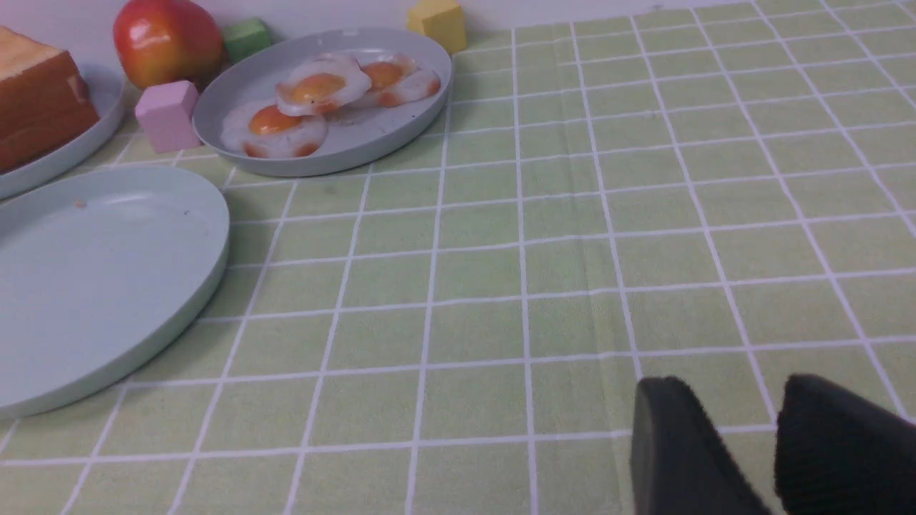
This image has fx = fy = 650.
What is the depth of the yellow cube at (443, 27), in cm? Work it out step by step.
Physical size ≈ 4.7 cm
Edges: (407, 27), (464, 27)
Size in the image = 464 - 407 = 57 px
Depth = focal length * physical size / size in the image = 650 * 4.7 / 57 = 53.6 cm
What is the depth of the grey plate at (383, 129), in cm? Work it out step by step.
Physical size ≈ 19.0 cm
Edges: (197, 133), (452, 72)
Size in the image = sqrt((452 - 197)^2 + (133 - 72)^2) = 262 px
Depth = focal length * physical size / size in the image = 650 * 19.0 / 262 = 47.1 cm
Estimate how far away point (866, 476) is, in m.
0.083
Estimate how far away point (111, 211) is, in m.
0.425
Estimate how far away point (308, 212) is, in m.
0.404
